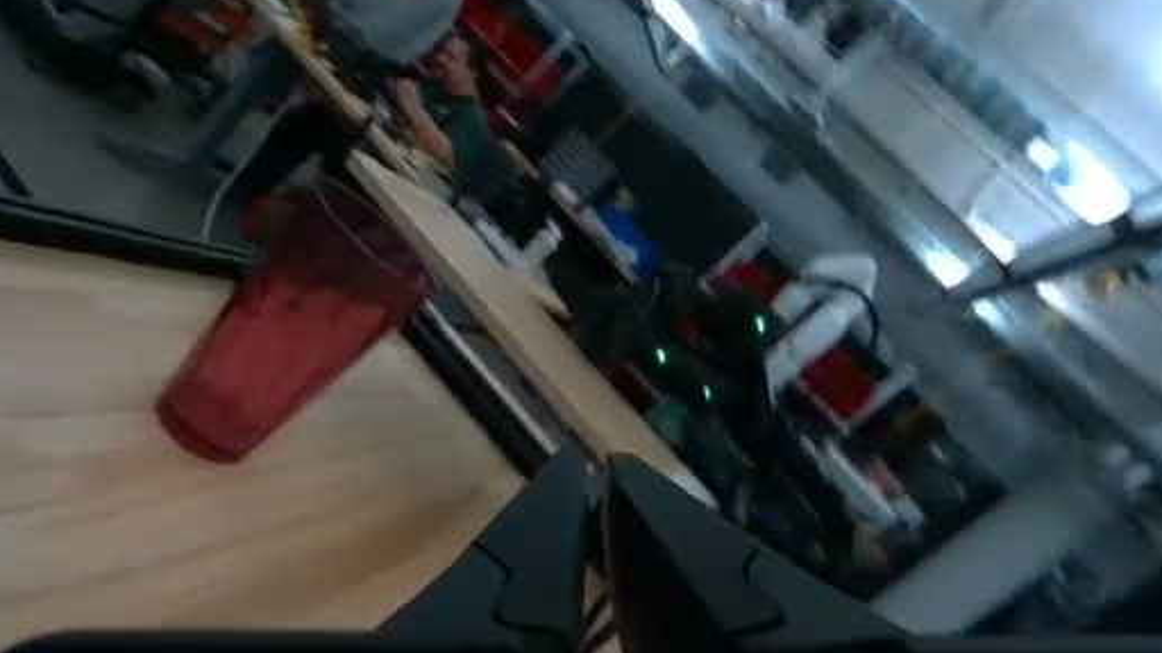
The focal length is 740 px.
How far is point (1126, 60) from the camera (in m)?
2.960
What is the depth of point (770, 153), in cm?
425.0
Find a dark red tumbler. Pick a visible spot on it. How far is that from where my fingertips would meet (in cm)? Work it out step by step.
Where the fingertips would meet: at (597, 493), depth ≈ 11.0 cm
Dark red tumbler: at (289, 323), depth ≈ 39.2 cm
Forward = object depth − fingertip depth = 39.2 − 11.0 = 28.2 cm
Right of the fingertips ≈ -13.8 cm
Down from the fingertips ≈ -4.1 cm
Total distance = √(forward² + right² + down²) = √(28.2² + (-13.8)² + (-4.1)²) = 31.7 cm
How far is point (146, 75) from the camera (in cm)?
336.3
